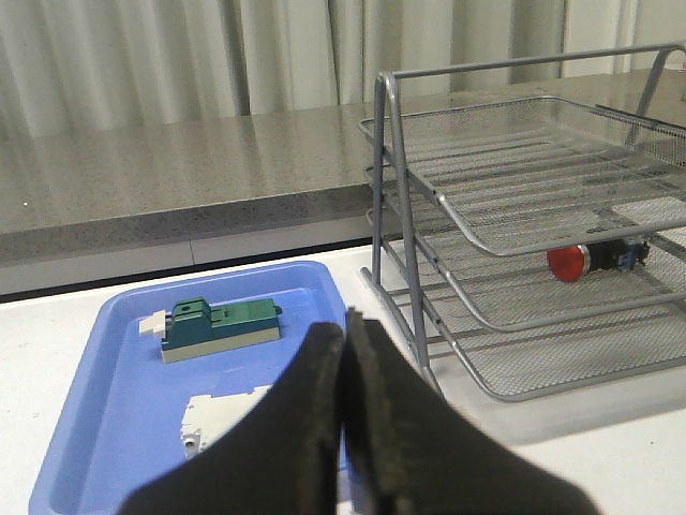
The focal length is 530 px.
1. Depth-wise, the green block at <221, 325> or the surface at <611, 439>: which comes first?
I'd say the surface at <611, 439>.
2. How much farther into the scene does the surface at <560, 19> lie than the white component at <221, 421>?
About 0.885 metres further away.
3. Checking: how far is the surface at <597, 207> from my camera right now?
Roughly 0.454 metres.
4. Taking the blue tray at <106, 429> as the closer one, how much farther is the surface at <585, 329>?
Around 0.071 metres deeper.
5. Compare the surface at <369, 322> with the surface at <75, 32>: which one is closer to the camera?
It looks like the surface at <369, 322> is nearer.
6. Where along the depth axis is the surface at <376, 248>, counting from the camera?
About 0.619 metres from the camera.
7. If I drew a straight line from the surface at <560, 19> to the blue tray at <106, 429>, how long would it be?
Estimated: 1.301 metres.
